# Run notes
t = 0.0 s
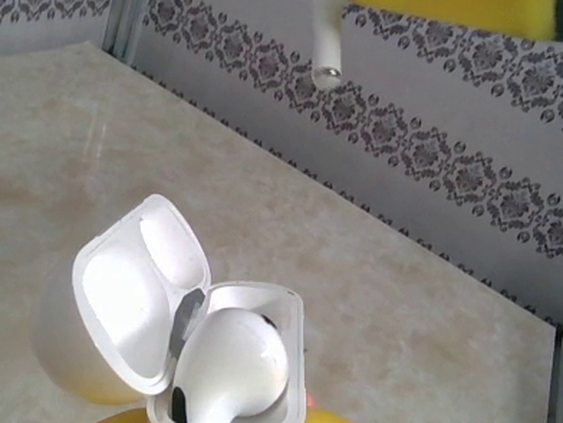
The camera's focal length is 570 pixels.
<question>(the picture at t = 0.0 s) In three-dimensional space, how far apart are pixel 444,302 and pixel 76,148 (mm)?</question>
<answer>413</answer>
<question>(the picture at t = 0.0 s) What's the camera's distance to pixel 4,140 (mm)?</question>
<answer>530</answer>
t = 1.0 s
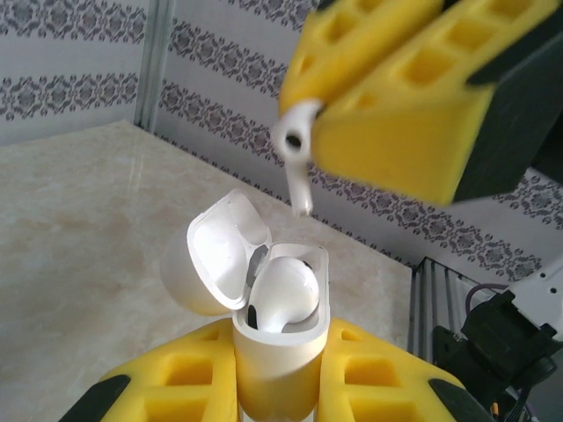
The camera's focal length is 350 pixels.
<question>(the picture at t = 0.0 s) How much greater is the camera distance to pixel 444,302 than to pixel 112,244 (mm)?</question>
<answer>521</answer>
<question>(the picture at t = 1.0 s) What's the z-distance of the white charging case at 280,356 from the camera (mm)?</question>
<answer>68</answer>
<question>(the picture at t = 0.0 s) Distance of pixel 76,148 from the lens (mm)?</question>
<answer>567</answer>
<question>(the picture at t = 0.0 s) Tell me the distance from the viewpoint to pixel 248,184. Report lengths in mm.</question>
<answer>646</answer>
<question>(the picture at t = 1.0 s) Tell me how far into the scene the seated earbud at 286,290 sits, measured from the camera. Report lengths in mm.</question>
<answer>74</answer>
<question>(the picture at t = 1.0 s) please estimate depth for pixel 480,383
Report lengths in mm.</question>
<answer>406</answer>
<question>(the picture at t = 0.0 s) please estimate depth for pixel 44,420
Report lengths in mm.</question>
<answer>319</answer>
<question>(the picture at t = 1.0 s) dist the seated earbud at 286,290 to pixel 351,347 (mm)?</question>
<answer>19</answer>
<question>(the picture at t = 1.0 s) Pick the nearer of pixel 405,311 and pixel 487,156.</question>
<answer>pixel 487,156</answer>
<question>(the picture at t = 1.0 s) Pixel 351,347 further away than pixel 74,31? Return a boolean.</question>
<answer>False</answer>
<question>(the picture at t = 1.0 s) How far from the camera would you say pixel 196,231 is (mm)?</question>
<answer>74</answer>
